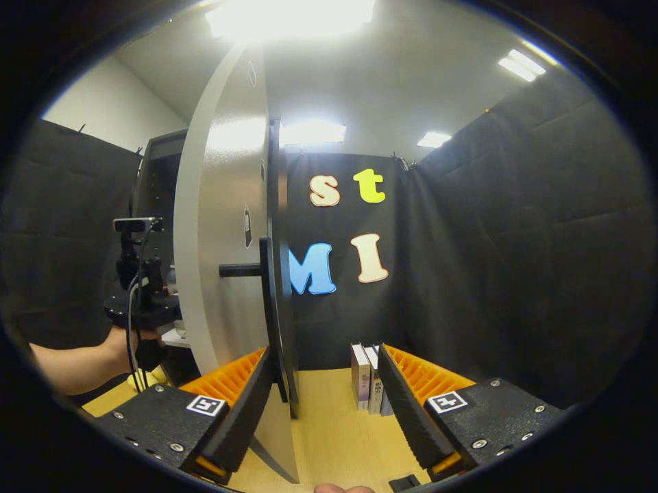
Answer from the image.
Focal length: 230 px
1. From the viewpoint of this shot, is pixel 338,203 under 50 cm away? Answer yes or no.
No.
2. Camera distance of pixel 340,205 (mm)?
1168 mm.
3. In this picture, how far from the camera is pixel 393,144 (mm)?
1580 mm.
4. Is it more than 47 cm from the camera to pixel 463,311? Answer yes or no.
Yes.
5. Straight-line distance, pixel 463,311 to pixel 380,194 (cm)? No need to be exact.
86 cm.
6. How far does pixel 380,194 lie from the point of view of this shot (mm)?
1237 mm.
